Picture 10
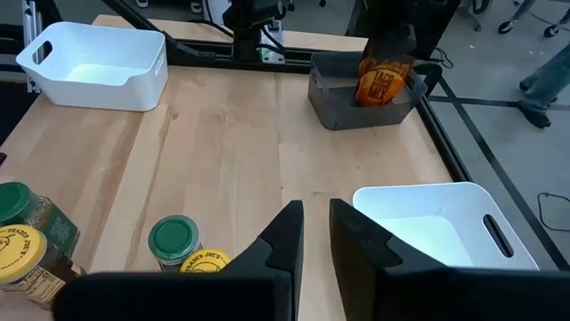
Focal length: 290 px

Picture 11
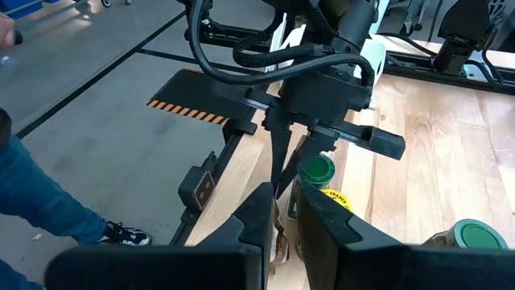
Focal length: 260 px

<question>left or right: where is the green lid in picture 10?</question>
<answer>Left.</answer>
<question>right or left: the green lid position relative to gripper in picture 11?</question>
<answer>Right.</answer>
